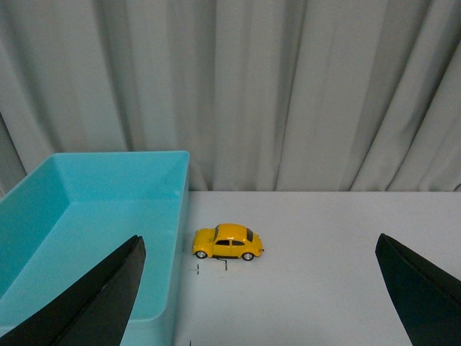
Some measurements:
(1) How far must I translate sideways so my jaws align with the smooth turquoise bin located at (178, 217)? (in millimetres)
Solution: It comes to 71 mm to the left.
(2) Going 100 mm along the direction the fingers point: short of the smooth turquoise bin located at (178, 217) still? Reply YES or NO.
Solution: YES
